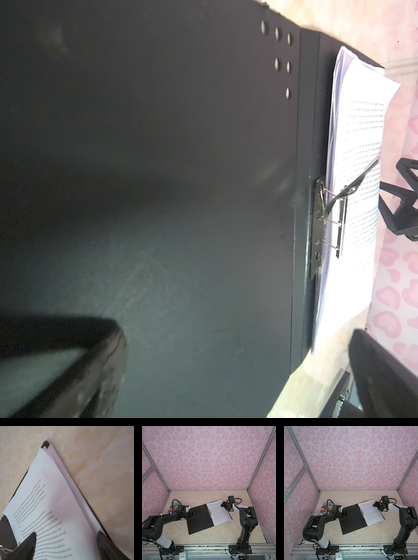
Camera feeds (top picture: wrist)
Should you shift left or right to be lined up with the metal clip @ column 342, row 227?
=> Right
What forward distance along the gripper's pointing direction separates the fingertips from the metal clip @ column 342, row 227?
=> About 6.6 inches
